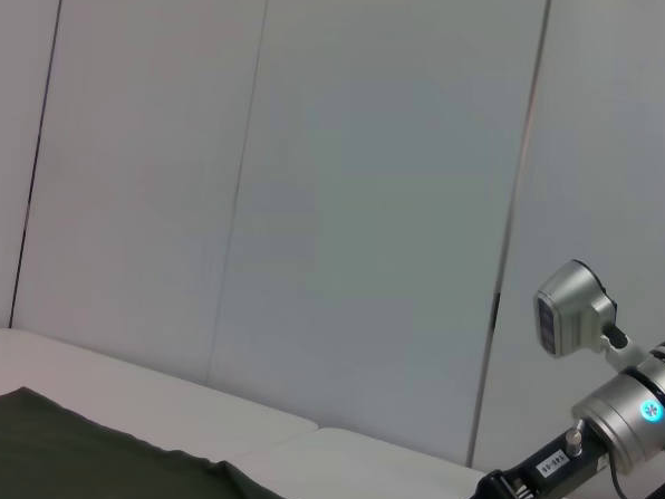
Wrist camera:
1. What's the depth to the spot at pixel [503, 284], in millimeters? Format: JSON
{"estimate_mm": 792}
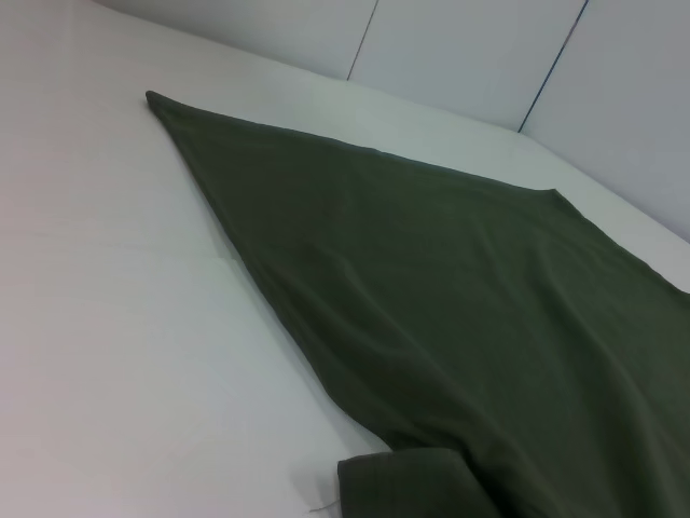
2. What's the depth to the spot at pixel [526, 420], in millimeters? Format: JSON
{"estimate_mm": 349}
